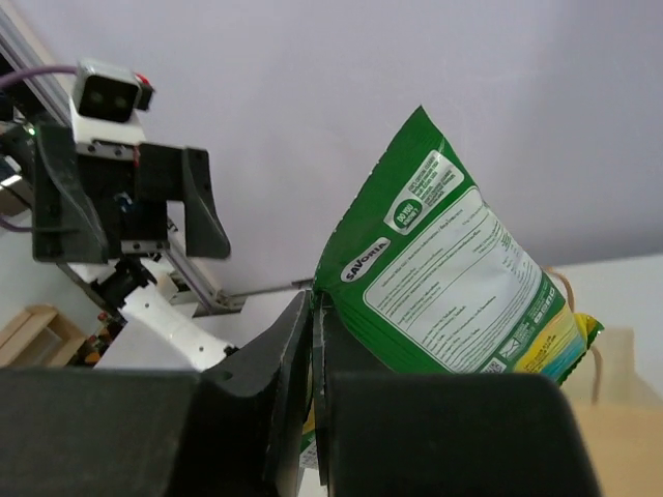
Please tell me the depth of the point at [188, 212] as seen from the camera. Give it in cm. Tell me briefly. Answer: 35.5 cm from the camera.
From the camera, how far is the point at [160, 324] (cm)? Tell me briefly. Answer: Looks like 63.1 cm.
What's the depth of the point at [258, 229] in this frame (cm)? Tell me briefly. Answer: That's 84.7 cm.
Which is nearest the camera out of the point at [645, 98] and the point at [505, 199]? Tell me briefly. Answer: Looks like the point at [645, 98].
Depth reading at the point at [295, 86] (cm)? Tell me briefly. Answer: The depth is 63.0 cm.
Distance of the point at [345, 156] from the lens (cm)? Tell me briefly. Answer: The depth is 69.3 cm.
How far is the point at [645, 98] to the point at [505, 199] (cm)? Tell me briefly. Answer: That's roughly 22.3 cm.
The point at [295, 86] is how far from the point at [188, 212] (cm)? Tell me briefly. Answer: 36.3 cm or so.
